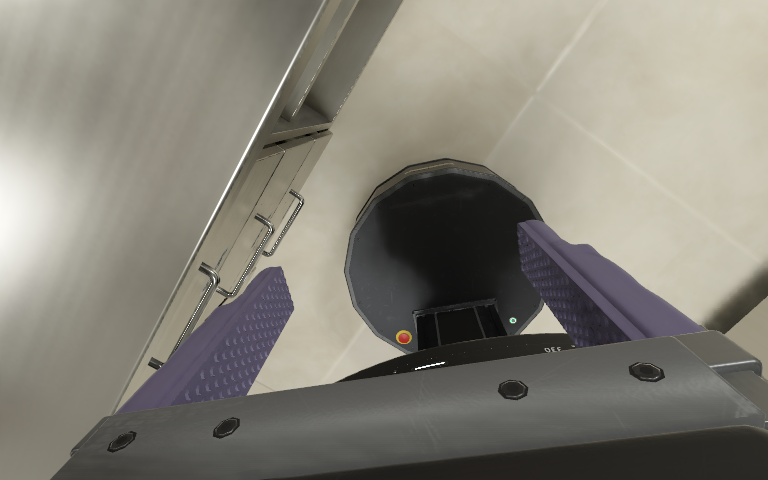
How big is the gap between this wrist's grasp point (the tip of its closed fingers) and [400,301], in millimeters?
967

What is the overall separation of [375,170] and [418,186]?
0.283 meters

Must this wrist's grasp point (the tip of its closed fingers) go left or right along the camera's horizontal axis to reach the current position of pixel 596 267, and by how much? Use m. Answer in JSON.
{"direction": "right", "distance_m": 0.057}

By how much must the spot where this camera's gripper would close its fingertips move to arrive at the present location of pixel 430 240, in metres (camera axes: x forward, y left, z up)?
(0.888, -0.120, 0.012)

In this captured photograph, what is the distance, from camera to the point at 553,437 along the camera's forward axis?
0.054 m

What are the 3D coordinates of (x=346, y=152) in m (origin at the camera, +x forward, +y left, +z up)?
(1.256, 0.121, 0.281)

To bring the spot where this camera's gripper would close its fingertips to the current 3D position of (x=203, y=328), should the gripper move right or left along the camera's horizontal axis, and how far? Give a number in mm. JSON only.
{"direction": "left", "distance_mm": 71}

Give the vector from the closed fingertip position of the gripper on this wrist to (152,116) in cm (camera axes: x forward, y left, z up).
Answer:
(18.0, 22.4, 12.9)

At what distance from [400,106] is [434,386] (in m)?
1.216

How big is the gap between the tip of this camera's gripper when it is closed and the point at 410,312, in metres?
0.985

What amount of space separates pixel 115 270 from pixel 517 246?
918 mm

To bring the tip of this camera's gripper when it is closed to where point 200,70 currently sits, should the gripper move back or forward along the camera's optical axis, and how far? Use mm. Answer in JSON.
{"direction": "forward", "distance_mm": 165}

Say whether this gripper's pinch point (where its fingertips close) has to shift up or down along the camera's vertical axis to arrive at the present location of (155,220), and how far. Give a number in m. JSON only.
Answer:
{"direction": "up", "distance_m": 0.033}

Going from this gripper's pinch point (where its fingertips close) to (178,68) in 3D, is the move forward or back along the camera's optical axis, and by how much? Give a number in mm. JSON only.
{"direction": "forward", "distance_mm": 166}

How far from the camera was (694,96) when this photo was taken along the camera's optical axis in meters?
1.151

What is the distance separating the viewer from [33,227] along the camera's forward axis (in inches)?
16.08

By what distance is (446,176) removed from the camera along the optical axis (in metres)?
1.015

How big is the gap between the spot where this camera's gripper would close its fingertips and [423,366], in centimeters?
29.6

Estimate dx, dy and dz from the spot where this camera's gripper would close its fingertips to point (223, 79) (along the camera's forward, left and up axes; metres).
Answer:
(0.167, 0.152, 0.158)

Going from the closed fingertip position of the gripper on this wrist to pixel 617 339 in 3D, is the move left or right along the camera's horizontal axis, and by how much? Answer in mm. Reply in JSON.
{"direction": "right", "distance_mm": 48}
